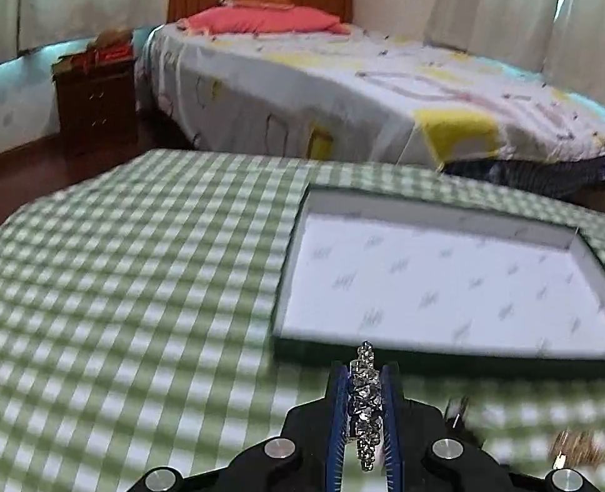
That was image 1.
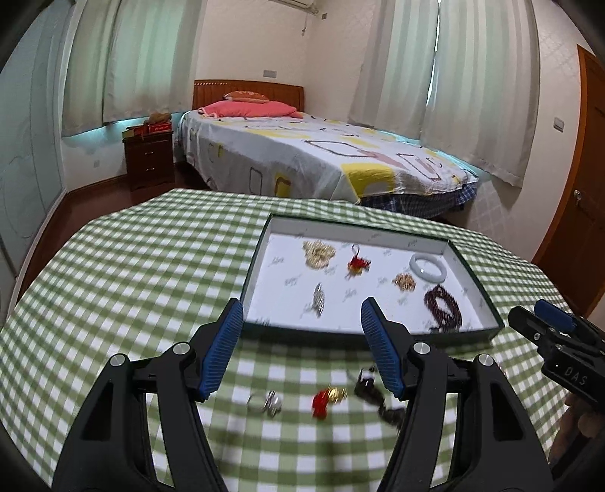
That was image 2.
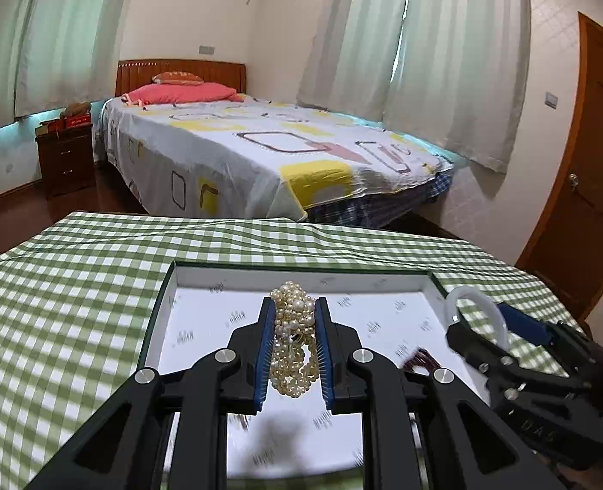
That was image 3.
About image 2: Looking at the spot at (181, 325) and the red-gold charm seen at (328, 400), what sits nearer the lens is the red-gold charm seen at (328, 400).
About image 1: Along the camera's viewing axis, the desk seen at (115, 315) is 285 millimetres out.
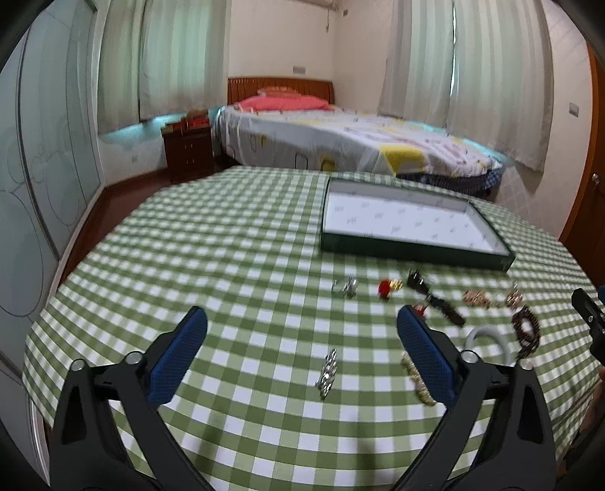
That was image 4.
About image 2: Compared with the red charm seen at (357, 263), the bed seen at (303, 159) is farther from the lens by 308 millimetres.
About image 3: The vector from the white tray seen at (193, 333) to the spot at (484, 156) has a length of 1665 millimetres.
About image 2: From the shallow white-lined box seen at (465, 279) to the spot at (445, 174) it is 1046 millimetres.
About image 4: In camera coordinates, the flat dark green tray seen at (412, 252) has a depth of 287 millimetres.
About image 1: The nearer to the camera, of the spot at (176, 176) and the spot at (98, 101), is the spot at (176, 176).
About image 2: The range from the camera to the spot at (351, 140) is 1041 millimetres.
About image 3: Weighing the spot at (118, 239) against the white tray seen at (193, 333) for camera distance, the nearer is the white tray seen at (193, 333).
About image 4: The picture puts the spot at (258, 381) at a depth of 164 millimetres.
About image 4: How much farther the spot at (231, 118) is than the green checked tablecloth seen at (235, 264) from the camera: 1370 millimetres.
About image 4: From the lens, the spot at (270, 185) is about 490 millimetres away.
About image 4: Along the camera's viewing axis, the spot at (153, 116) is 1603 millimetres out.
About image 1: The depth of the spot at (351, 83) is 689 millimetres.
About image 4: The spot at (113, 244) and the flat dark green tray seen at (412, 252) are 472 millimetres apart.
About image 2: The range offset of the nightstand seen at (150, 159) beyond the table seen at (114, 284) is 1331 millimetres.
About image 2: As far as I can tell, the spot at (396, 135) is 1731 millimetres from the camera.
